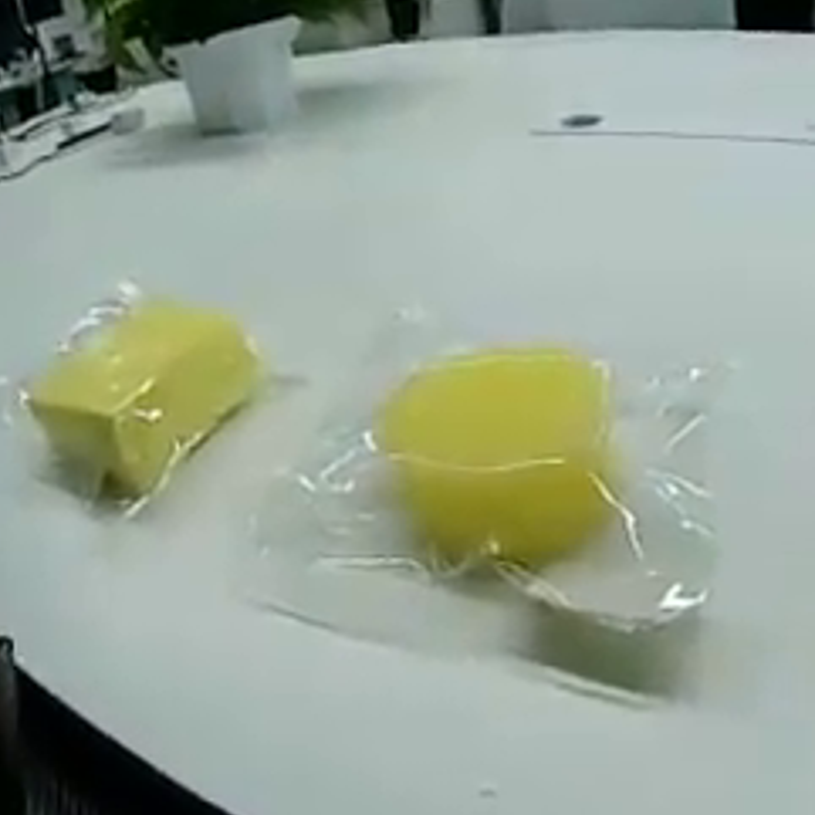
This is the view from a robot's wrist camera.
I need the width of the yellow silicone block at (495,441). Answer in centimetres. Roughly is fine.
7 cm
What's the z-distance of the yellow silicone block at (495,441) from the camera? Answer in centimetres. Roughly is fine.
22 cm
